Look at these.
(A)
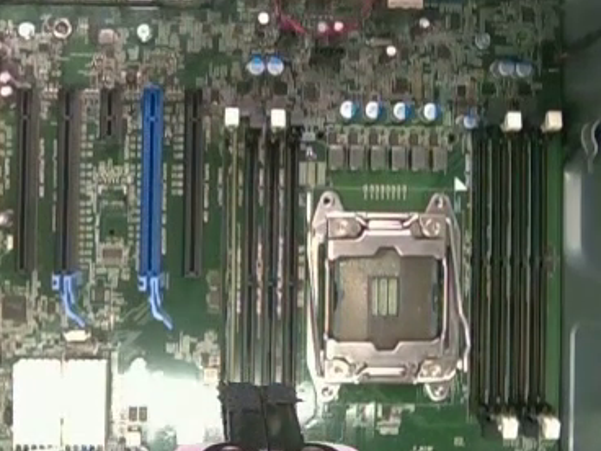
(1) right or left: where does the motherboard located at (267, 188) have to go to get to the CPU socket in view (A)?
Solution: right
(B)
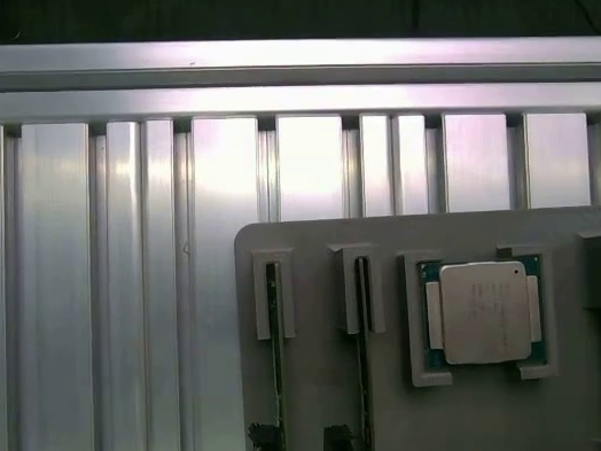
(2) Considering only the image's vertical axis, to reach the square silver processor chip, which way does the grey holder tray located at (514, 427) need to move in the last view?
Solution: up
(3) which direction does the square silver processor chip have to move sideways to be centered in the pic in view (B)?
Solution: left
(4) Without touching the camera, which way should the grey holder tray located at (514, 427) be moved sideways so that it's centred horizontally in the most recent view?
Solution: left
